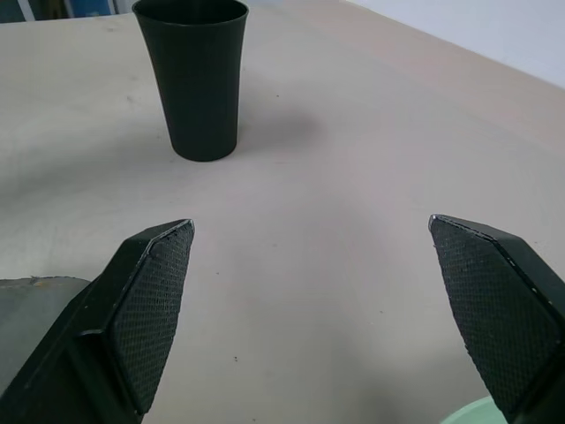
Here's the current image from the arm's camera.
Query: distance from camera to the point at 522,373?
A. 0.064 metres B. 0.128 metres C. 0.507 metres D. 0.255 metres
Result: A
Query: What's the depth to the point at 490,376?
A. 0.039 metres B. 0.259 metres C. 0.138 metres D. 0.074 metres
Result: D
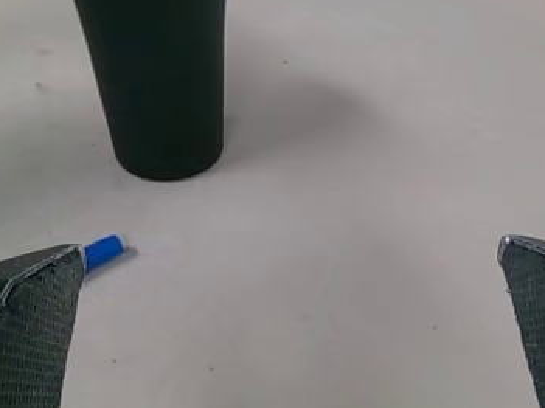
Query: distance from camera to the point at 309,293?
A. 0.135 metres B. 0.253 metres C. 0.072 metres D. 0.475 metres
Result: B
Query: What's the depth to the point at 97,245?
A. 0.271 metres B. 0.500 metres C. 0.080 metres D. 0.147 metres
Result: A
